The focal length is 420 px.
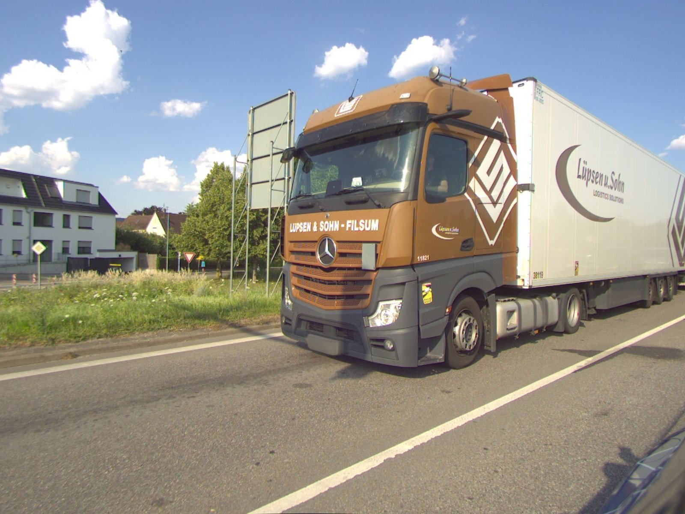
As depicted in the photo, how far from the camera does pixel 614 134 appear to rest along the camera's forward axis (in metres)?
9.22

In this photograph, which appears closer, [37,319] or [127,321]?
[37,319]

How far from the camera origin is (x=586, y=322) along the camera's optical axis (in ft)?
29.8

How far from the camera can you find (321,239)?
219 inches

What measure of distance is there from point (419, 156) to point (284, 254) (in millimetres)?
2401

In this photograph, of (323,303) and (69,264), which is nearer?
(323,303)

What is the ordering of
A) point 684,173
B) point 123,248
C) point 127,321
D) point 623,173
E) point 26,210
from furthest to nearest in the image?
point 123,248, point 26,210, point 684,173, point 623,173, point 127,321

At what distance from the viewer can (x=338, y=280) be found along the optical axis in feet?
17.5

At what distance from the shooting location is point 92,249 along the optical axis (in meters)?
49.9

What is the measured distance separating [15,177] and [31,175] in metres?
1.98

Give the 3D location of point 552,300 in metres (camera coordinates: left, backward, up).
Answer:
(-3.43, -7.30, -0.68)

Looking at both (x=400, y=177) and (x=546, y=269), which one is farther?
(x=546, y=269)

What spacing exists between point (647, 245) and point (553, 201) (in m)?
5.92

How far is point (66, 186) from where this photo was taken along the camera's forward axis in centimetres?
4657

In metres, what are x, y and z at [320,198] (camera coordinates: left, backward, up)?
(0.29, -5.60, 0.75)

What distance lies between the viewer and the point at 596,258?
28.2ft

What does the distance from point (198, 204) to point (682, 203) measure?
118 ft

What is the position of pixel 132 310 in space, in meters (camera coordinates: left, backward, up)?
(3.63, -7.07, -0.89)

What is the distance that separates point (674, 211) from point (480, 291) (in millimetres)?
10682

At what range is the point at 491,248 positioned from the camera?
5.85 meters

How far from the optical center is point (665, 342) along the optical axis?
23.8 feet

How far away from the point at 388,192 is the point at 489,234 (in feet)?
5.69

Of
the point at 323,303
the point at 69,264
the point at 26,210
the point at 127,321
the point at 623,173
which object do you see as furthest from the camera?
the point at 69,264
